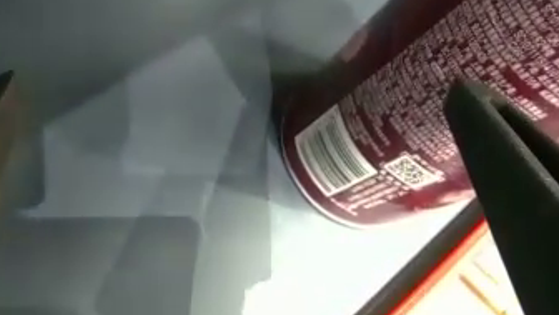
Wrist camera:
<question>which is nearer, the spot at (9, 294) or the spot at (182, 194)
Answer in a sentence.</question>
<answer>Checking the spot at (9, 294) against the spot at (182, 194), the one with less depth is the spot at (9, 294).</answer>
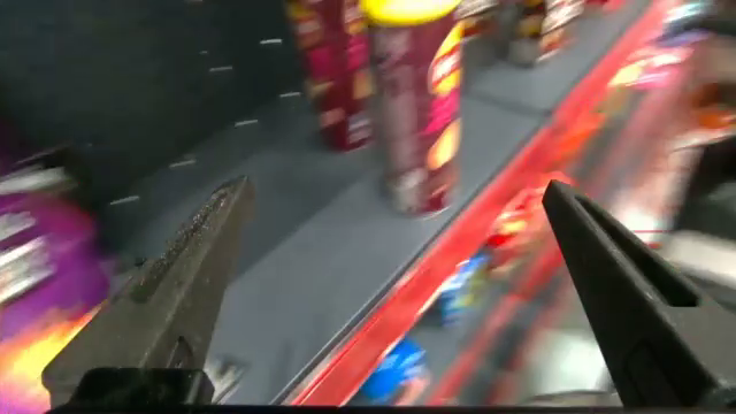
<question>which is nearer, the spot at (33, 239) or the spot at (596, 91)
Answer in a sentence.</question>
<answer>Checking the spot at (33, 239) against the spot at (596, 91), the one with less depth is the spot at (33, 239).</answer>
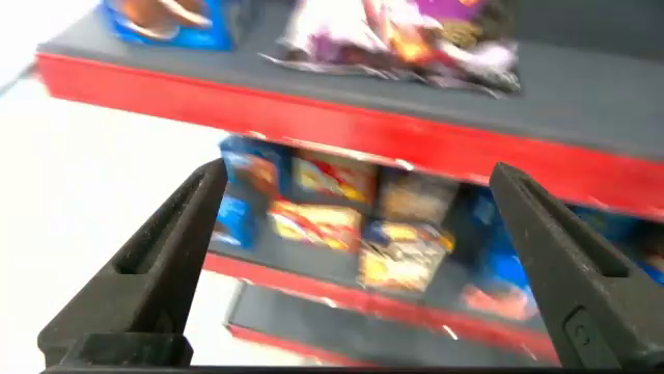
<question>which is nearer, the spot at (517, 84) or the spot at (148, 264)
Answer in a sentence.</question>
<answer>Checking the spot at (517, 84) against the spot at (148, 264), the one with less depth is the spot at (148, 264).</answer>
